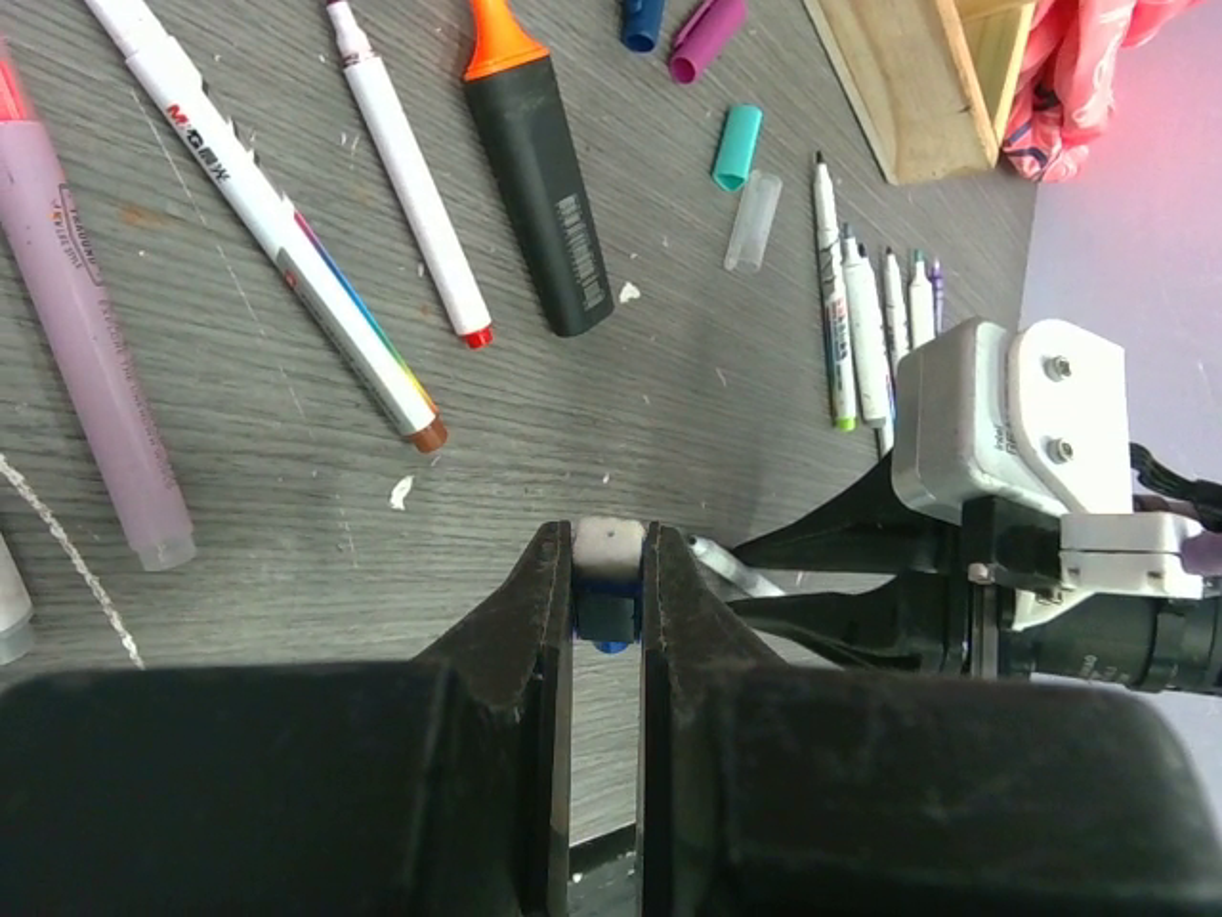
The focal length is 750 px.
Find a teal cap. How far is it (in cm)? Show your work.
Location: (737, 148)
Opposite edges: (727, 189), (747, 104)
Span in pixels = √((747 - 727)² + (189 - 104)²) = 87 px
Real span ≈ 3.3 cm
Distance from the camera = focal length × real span / span in pixels = 750 × 3.3 / 87 = 28.4 cm
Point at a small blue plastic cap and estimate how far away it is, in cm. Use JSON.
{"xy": [608, 616], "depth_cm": 12.8}
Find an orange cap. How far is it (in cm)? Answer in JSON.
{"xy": [501, 41], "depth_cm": 18.6}
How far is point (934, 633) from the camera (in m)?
0.211
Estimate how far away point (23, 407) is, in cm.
13.2
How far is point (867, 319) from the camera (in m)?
0.380
